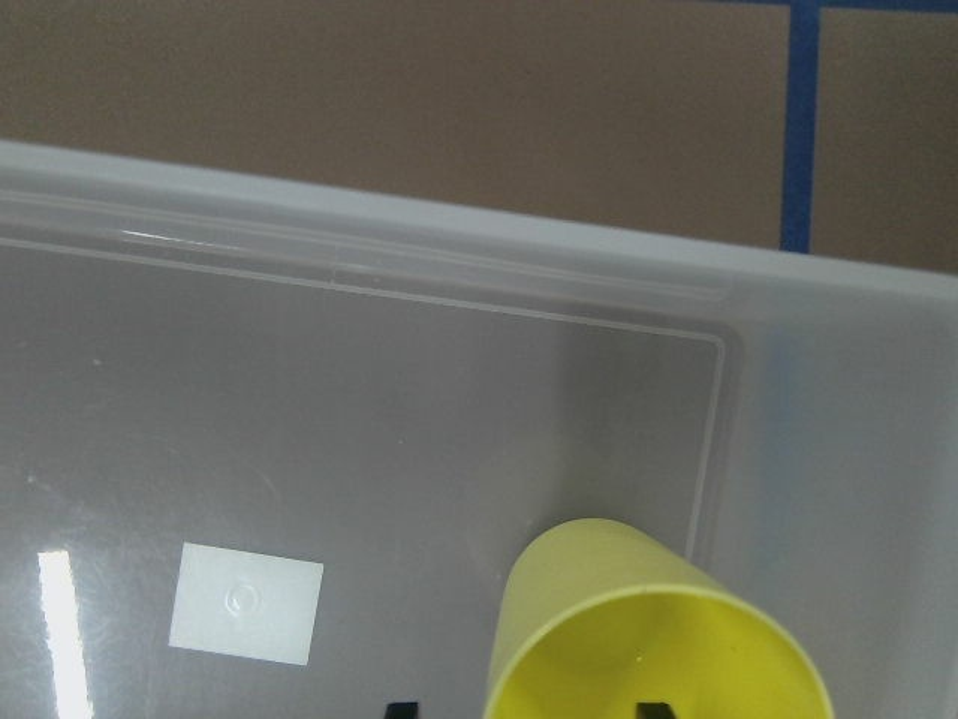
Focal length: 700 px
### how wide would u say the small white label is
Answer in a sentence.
The real width of the small white label is roughly 4.4 cm.

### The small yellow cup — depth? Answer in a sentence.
From the lens, the small yellow cup is about 22.2 cm away.

